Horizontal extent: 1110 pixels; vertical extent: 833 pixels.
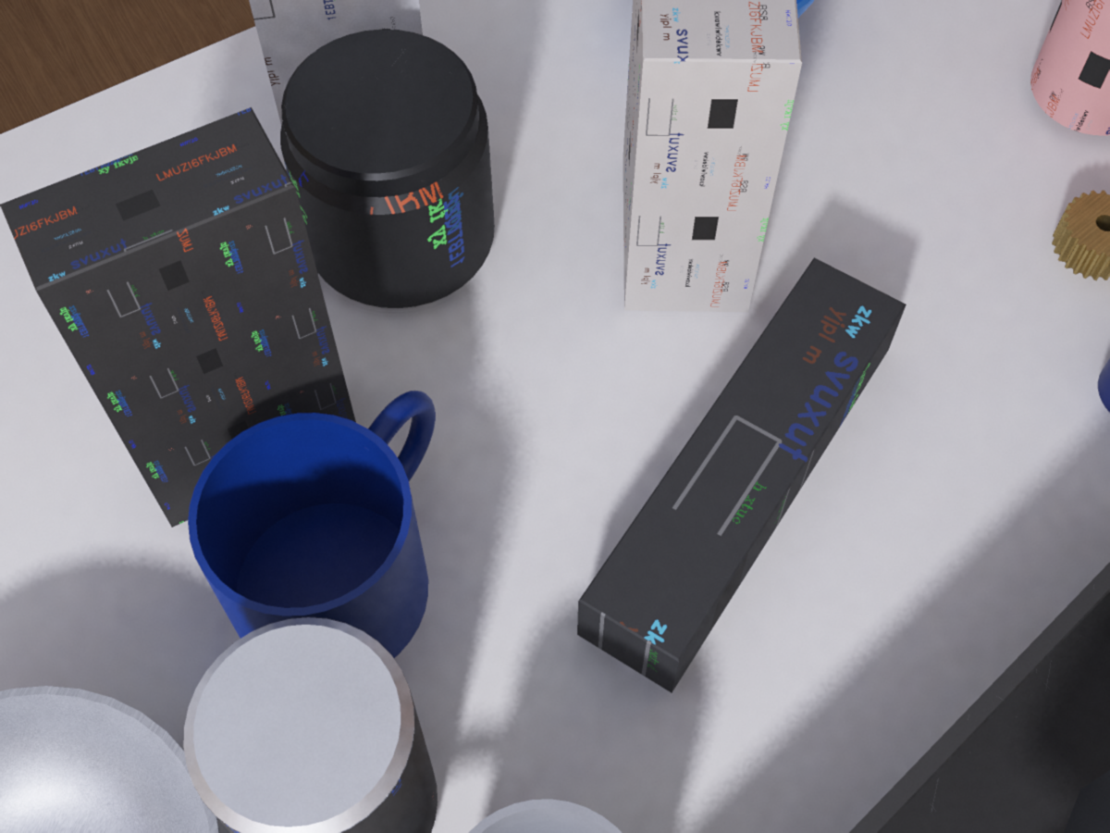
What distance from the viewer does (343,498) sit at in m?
0.604

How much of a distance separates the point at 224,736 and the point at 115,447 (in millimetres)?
214

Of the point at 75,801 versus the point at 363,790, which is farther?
the point at 75,801

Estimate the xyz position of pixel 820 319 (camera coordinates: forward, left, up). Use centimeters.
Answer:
(61.1, -11.4, 4.1)

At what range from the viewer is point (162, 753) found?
0.521 meters

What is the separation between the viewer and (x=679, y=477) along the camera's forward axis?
575mm

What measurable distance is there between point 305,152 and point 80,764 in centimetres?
25.6

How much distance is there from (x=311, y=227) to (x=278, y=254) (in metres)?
0.135

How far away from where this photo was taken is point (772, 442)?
583 millimetres

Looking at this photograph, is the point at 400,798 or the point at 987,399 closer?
the point at 400,798

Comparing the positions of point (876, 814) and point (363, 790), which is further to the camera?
point (876, 814)

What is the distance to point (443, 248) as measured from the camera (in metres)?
0.625

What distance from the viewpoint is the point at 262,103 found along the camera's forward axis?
2.365 ft

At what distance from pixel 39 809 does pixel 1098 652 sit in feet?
1.385

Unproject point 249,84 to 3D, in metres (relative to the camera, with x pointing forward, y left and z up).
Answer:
(0.727, 0.156, 0.169)

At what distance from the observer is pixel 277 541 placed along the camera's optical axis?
0.600 metres

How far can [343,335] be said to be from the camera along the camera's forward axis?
65.4 centimetres
